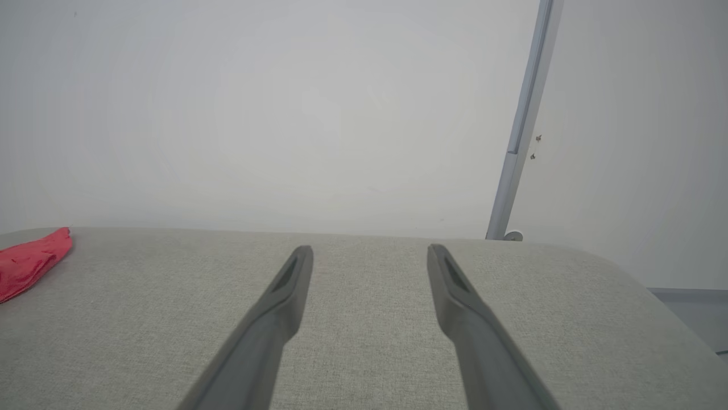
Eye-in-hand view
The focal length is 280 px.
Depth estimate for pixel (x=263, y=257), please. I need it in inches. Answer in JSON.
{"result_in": 15.1}
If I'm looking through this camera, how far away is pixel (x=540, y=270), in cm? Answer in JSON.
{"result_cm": 34.6}
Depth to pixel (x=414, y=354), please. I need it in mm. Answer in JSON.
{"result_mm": 250}
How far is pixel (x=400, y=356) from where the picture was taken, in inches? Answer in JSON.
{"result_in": 9.9}
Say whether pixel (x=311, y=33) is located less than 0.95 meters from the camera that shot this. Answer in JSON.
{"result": true}
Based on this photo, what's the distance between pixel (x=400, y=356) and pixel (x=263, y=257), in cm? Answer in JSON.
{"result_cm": 22.6}
